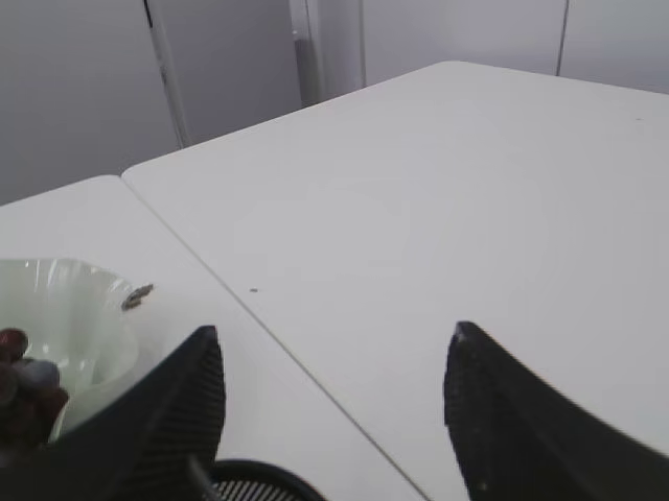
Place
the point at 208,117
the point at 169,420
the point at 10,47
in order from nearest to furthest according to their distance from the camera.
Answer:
the point at 169,420 < the point at 10,47 < the point at 208,117

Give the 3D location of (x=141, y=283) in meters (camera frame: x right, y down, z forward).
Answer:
(-0.165, 0.044, 0.434)

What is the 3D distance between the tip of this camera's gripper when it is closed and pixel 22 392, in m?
0.197

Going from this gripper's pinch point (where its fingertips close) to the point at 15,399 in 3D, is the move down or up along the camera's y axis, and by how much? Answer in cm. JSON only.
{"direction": "down", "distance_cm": 5.2}

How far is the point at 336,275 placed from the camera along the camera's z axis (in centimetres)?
41.3

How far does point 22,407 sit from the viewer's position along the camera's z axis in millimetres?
242

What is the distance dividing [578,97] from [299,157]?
386 millimetres

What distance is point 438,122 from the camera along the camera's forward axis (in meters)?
0.678

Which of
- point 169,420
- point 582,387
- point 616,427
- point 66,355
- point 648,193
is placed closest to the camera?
point 169,420

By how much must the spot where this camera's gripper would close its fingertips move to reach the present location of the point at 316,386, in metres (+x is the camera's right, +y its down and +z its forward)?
(-0.012, 0.070, 0.195)

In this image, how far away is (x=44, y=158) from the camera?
1021mm

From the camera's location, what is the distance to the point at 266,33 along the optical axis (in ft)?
3.970

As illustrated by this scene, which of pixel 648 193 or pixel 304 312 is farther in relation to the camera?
pixel 648 193

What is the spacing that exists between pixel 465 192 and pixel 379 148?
6.09 inches

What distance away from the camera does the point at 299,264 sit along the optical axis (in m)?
0.431

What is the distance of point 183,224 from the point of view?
1.690ft

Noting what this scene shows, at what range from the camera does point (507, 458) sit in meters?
0.084

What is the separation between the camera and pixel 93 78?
3.268ft

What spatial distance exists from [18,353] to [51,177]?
2.853ft

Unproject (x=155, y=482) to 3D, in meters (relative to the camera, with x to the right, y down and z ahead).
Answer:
(-0.027, 0.037, 0.077)

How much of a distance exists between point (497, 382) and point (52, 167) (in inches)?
44.37

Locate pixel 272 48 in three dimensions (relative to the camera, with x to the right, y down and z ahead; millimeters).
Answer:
(-155, -440, 1239)

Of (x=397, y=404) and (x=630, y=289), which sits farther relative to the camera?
(x=630, y=289)

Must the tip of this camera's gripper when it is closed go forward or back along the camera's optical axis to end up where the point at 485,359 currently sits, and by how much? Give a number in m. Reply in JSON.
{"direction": "back", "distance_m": 0.024}

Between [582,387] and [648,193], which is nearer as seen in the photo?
[582,387]

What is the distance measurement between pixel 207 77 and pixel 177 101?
0.288 feet

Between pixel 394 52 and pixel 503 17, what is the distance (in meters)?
0.263
